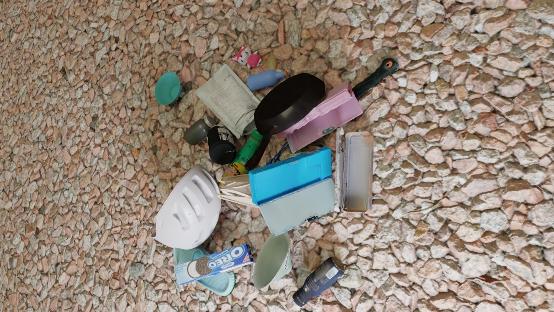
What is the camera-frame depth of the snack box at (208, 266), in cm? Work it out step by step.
Edges: (175, 275), (250, 253)
Physical size across the line of sight: about 22.9 cm
Size in pixels = sqrt((250 - 175)^2 + (275 - 253)^2) = 78 px
Focal length: about 400 px
Distance = focal length * physical size / size in pixels = 400 * 22.9 / 78 = 117.4 cm
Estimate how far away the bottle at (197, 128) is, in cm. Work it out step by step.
Edges: (186, 142), (213, 118)
Physical size across the line of sight: about 11.8 cm
Size in pixels = sqrt((213 - 186)^2 + (142 - 118)^2) = 36 px
Distance = focal length * physical size / size in pixels = 400 * 11.8 / 36 = 131.1 cm
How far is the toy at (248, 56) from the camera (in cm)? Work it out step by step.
Edges: (235, 55), (258, 66)
Physical size across the line of sight: about 8.3 cm
Size in pixels = sqrt((258 - 235)^2 + (66 - 55)^2) = 25 px
Distance = focal length * physical size / size in pixels = 400 * 8.3 / 25 = 132.8 cm
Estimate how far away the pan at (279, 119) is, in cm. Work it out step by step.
Edges: (244, 167), (325, 86)
Physical size across the line of sight: about 30.6 cm
Size in pixels = sqrt((325 - 244)^2 + (167 - 86)^2) = 115 px
Distance = focal length * physical size / size in pixels = 400 * 30.6 / 115 = 106.4 cm
